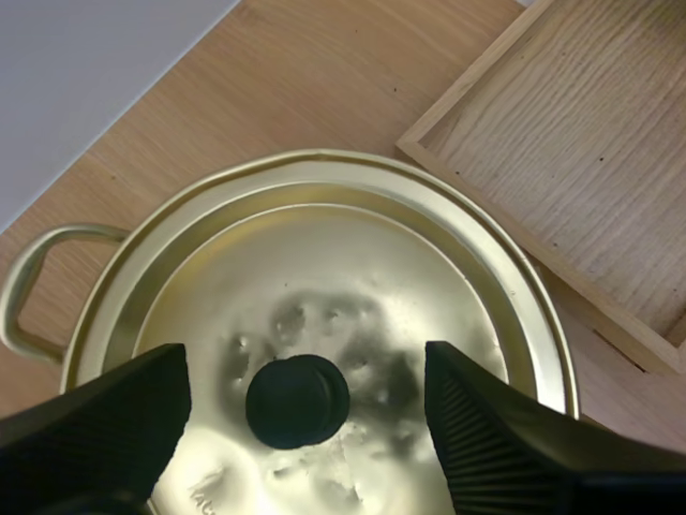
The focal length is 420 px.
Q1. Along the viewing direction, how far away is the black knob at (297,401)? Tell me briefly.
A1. 11.0 centimetres, roughly.

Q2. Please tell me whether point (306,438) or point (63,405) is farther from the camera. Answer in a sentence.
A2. I think point (306,438).

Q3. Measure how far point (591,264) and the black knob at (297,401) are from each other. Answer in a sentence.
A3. It comes to 16.0 centimetres.

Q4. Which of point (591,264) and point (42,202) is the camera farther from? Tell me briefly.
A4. Farther: point (42,202)

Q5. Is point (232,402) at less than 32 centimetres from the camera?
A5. Yes

